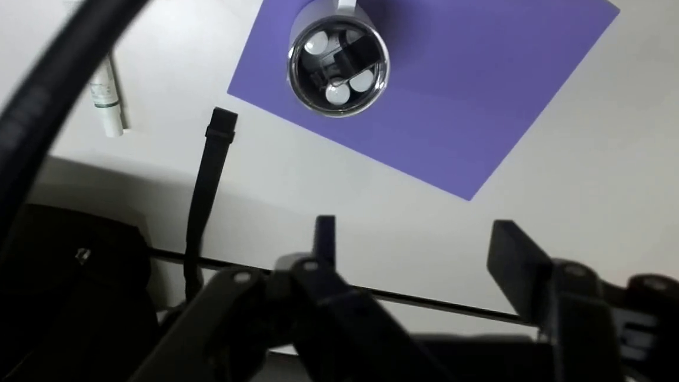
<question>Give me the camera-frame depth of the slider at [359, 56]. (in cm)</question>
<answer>36.1</answer>
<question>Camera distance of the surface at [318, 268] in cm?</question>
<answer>12.1</answer>
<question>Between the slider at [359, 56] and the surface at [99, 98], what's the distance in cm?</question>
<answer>27.1</answer>
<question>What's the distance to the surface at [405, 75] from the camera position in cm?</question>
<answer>46.6</answer>
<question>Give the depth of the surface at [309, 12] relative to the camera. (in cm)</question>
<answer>38.6</answer>
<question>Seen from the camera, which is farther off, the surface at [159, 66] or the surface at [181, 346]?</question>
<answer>surface at [159, 66]</answer>
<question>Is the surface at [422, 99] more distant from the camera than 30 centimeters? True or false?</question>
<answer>True</answer>
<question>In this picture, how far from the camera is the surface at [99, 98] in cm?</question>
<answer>43.7</answer>
